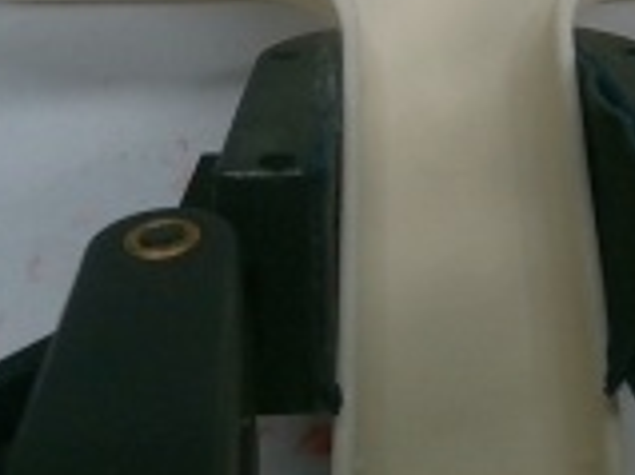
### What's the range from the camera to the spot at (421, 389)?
9.6cm, roughly.

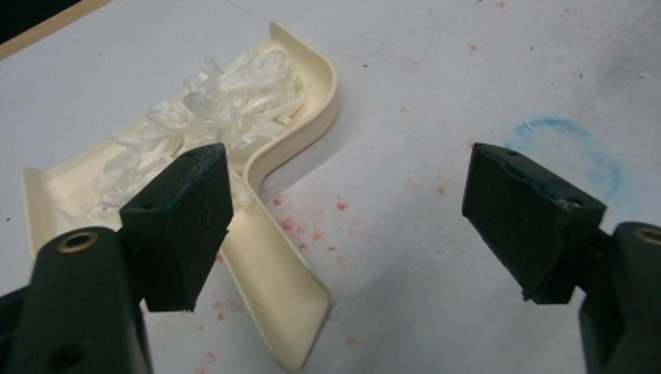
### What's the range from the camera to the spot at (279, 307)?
14.0cm, roughly.

